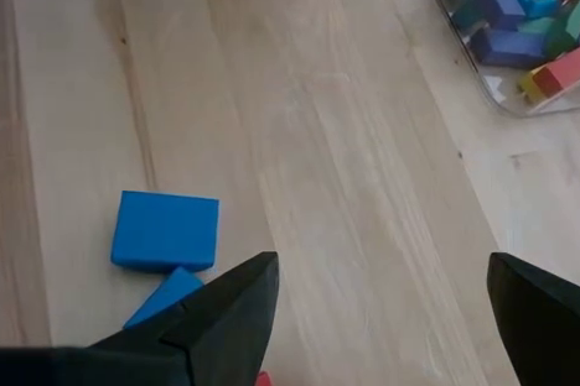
Q1. Suppose the robot is aiming for the green block @ (564,32) but is positioned above the blue cube @ (165,231) by mistake. To fix this, should it move left or right?
A1. Right.

Q2. If x runs from the photo's left edge rightward, is the blue cube @ (165,231)'s x minus the green block @ (564,32)'s x negative?
A2. Yes.

Q3. Suppose a leash fixed at the camera lets a toy go as far as the green block @ (564,32) at most. Could the toy get to the blue cube @ (165,231)?
A3. Yes.

